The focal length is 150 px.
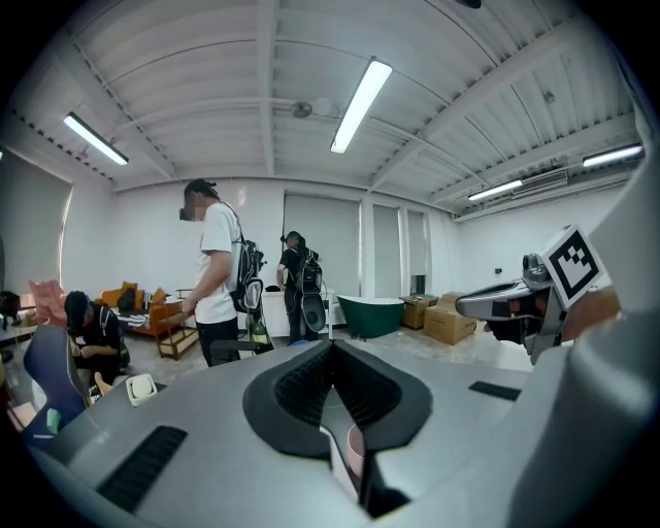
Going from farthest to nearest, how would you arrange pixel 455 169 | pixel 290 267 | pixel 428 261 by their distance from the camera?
pixel 428 261 > pixel 455 169 > pixel 290 267

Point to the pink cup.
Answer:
[355,450]

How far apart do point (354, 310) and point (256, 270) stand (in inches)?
69.84

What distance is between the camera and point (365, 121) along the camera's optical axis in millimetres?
1520

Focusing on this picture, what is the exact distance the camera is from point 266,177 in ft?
8.331

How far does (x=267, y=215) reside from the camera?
2.537m

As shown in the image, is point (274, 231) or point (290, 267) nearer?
point (290, 267)

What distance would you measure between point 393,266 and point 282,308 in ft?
7.982

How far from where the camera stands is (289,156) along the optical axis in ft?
7.182

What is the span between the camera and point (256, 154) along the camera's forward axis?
2.032 m

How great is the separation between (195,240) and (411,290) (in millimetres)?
4561

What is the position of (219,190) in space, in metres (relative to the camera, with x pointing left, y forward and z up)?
(2.018, 2.281, 1.310)

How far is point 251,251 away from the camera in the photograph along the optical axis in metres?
0.795

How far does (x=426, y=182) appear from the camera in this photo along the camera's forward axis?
2.790 metres

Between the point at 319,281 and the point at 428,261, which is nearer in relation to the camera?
the point at 319,281

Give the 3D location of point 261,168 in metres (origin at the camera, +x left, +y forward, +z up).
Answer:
(1.228, 2.335, 1.654)

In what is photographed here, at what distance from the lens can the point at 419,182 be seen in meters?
2.821

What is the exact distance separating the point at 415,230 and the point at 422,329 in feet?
7.557
